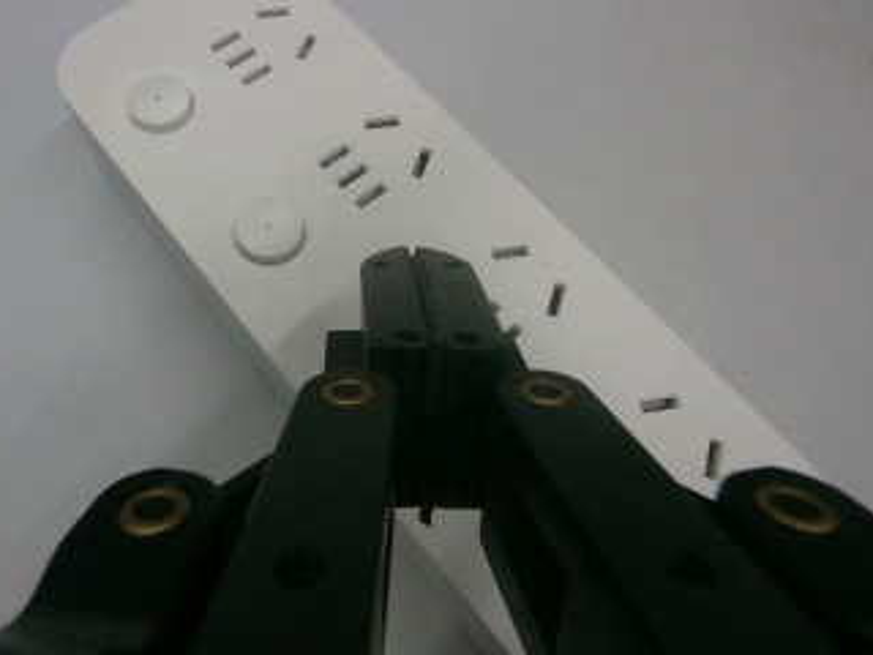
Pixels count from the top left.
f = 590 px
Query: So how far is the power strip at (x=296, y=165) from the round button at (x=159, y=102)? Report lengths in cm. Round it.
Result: 3cm
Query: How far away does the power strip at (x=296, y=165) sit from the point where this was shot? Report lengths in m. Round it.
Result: 0.13m
